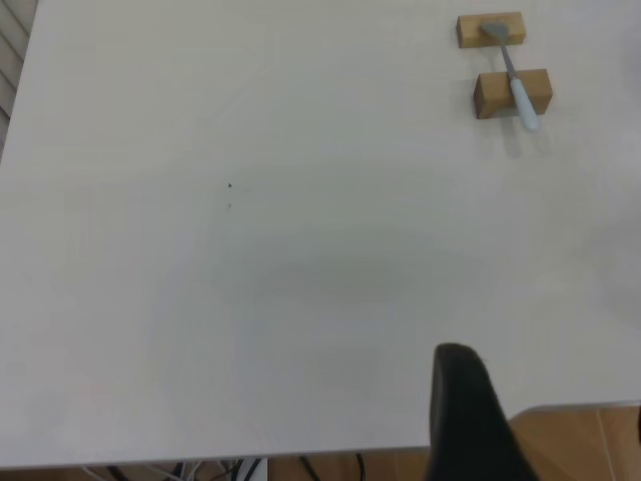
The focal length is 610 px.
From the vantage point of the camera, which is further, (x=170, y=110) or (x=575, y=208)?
(x=170, y=110)

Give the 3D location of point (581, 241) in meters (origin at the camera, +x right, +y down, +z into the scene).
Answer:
(0.210, -0.006, 0.512)

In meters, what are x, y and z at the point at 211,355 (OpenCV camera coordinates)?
(-0.092, 0.085, 0.488)

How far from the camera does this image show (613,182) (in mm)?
534

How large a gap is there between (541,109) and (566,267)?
0.497ft

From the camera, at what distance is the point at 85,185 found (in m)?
0.561

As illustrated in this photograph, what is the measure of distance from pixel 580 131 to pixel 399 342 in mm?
259

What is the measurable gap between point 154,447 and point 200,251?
162mm

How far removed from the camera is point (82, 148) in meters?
0.579

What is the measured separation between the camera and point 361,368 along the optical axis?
47.7 centimetres

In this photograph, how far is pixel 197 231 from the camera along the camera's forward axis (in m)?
0.535

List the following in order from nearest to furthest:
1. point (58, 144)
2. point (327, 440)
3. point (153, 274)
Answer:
point (327, 440), point (153, 274), point (58, 144)

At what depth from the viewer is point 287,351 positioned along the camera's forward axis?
486mm

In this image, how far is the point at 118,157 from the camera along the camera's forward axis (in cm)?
57.2

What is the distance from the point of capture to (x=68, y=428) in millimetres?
470

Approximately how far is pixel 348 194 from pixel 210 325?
0.537 feet

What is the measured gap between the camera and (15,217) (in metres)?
0.551

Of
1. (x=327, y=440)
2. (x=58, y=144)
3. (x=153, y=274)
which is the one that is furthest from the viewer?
(x=58, y=144)

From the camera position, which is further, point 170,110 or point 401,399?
point 170,110

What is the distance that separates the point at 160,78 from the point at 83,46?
0.095 m

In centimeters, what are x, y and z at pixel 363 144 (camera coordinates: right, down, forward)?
(3.3, -9.5, 56.5)

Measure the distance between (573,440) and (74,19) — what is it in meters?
1.152

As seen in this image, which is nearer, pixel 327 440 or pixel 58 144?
pixel 327 440
